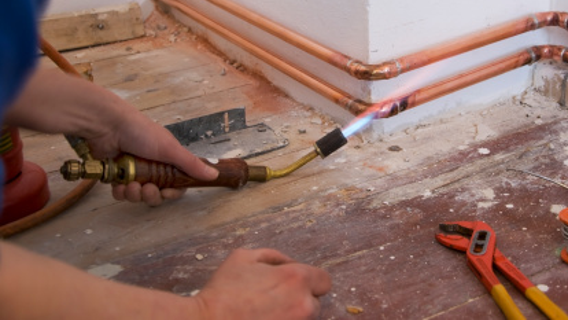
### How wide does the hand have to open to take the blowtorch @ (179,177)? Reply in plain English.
Somewhere near 0.029 meters.

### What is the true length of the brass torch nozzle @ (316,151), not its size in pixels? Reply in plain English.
My estimate is 0.110 meters.

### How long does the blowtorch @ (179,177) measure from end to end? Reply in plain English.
I'd guess 0.274 meters.

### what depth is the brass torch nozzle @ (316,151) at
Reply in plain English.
I'd say 1.139 meters.

